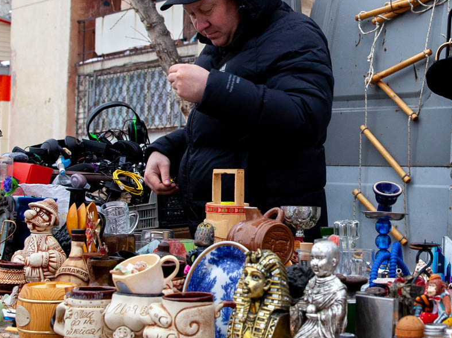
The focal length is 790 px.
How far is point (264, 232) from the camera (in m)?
2.150
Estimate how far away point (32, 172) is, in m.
4.039
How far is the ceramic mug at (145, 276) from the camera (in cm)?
195.9
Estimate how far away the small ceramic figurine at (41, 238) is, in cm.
262.5
